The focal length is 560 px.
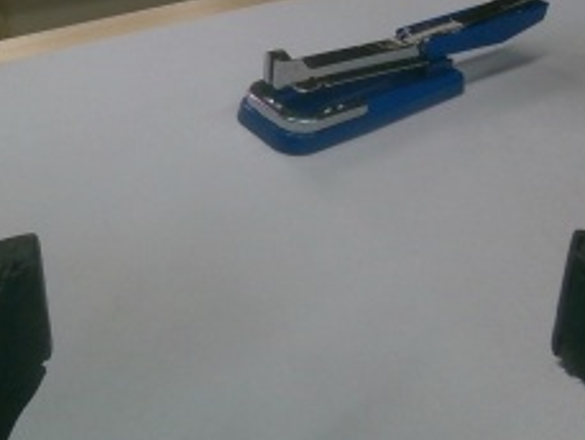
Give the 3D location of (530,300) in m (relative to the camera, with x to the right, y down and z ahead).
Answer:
(0.085, 0.029, 0.208)

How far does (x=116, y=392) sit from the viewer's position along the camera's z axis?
0.547 ft

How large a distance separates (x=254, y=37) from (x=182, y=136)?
0.14m

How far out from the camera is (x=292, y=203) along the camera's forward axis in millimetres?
245

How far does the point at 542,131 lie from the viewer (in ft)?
1.00

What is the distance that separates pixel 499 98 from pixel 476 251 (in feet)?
0.47

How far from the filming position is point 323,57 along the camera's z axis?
0.948ft

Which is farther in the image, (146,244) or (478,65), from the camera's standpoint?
(478,65)

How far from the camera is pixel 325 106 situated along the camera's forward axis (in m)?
0.28

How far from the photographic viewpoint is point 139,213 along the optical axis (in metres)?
0.23

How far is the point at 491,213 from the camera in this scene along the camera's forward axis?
24.7 centimetres

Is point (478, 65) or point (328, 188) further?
point (478, 65)

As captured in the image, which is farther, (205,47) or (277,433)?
(205,47)

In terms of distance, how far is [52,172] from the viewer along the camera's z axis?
25.4 cm

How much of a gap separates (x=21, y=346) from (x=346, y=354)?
0.12 m

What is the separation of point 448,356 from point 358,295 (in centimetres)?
3.7

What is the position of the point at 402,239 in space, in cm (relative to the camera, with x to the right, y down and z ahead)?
(4.4, 0.8, 23.1)

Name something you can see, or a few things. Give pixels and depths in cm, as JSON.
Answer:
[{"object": "stapler", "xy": [381, 80], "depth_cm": 30.6}]
